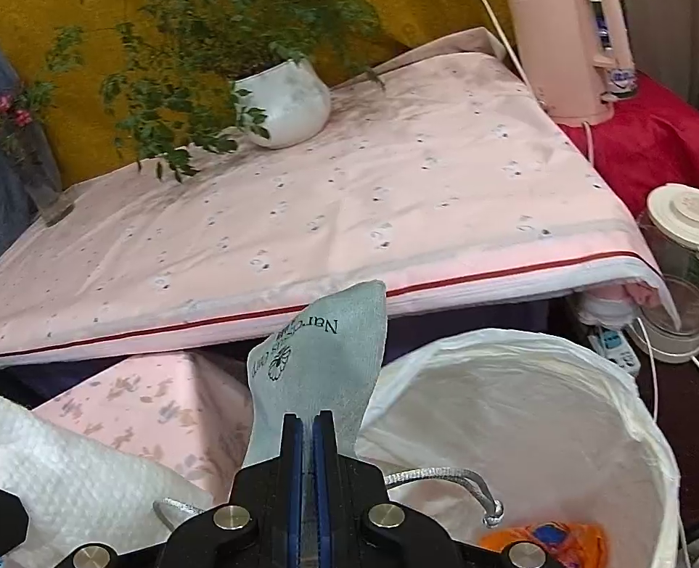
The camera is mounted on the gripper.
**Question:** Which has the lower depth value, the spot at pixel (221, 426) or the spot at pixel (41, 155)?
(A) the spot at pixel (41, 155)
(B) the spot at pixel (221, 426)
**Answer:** (B)

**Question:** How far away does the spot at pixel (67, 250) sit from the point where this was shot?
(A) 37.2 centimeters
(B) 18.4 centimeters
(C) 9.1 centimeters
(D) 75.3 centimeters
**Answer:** (D)

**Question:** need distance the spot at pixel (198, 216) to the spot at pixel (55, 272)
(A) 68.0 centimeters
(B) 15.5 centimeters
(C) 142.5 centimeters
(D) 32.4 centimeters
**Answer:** (D)

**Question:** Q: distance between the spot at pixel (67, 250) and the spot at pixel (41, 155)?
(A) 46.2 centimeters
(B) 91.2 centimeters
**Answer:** (A)

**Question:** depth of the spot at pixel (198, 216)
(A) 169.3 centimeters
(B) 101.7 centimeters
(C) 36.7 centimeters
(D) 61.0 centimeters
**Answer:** (D)

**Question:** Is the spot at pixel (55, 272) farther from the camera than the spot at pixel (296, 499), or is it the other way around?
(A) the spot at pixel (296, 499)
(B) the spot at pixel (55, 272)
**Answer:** (B)

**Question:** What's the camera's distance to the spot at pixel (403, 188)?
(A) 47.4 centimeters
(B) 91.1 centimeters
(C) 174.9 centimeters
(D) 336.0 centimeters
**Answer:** (A)

